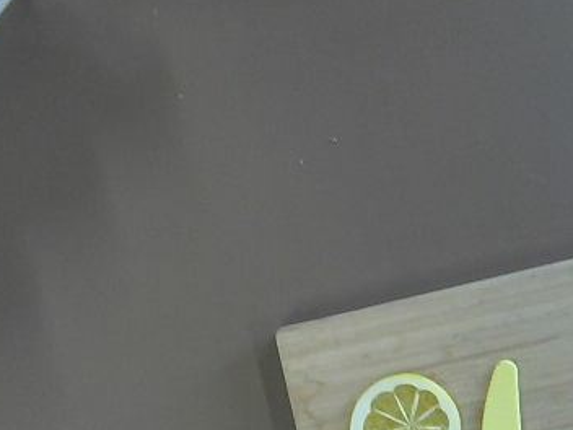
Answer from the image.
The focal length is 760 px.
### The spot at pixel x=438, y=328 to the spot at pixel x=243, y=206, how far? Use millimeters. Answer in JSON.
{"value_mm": 127}

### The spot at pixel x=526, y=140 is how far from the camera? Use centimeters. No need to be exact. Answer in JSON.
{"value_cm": 43}

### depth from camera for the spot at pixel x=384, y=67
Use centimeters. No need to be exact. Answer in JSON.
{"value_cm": 44}

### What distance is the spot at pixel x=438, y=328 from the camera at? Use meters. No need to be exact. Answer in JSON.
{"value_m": 0.40}

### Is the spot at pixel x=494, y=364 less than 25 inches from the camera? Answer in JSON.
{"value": true}

